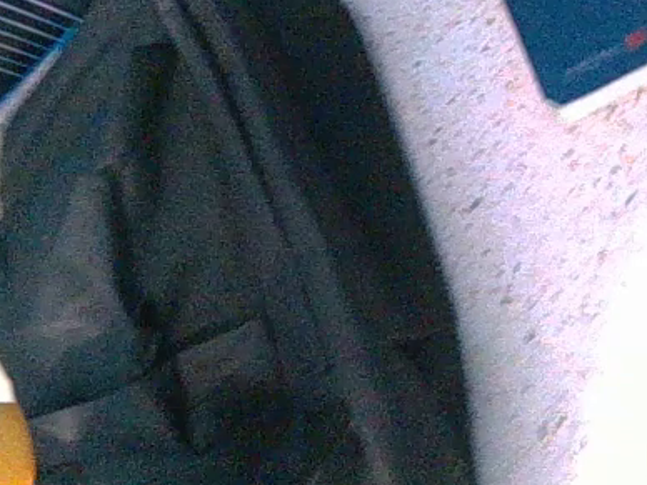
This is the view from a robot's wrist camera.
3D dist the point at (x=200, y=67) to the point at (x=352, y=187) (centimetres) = 8
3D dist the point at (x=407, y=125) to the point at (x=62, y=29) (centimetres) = 41
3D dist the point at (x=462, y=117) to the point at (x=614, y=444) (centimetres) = 15
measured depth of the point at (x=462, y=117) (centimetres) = 29
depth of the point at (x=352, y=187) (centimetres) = 28
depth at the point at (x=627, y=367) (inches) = 9
